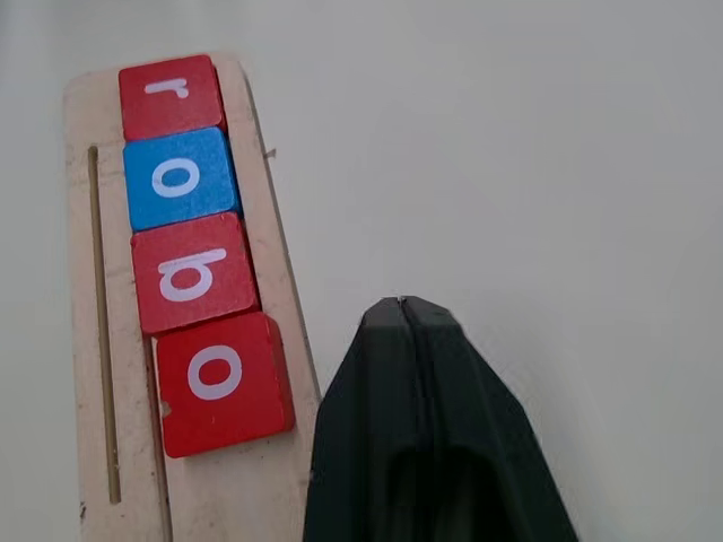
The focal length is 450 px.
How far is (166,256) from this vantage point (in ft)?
0.445

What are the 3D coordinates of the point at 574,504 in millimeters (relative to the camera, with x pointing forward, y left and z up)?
(125, -62, -66)

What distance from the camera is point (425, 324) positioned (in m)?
0.077

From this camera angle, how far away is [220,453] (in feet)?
0.407

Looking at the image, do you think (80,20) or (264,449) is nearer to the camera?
(264,449)

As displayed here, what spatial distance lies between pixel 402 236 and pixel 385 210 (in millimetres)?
11

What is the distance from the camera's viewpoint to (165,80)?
0.161 m

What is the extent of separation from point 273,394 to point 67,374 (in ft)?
0.212

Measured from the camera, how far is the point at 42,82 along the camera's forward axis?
16.9 centimetres

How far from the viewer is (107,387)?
0.128 metres

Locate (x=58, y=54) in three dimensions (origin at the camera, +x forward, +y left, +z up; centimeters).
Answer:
(17.5, 11.8, 8.6)

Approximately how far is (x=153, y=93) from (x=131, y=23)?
0.051m

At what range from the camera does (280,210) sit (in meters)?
0.155

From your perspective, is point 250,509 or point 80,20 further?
point 80,20

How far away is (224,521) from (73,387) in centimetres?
5.9

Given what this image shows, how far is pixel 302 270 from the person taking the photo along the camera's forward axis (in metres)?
0.148

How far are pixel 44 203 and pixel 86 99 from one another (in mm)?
44

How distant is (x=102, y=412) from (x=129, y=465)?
0.057 ft

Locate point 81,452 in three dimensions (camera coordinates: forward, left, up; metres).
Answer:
(0.123, 0.076, -0.051)

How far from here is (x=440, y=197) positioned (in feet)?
0.523
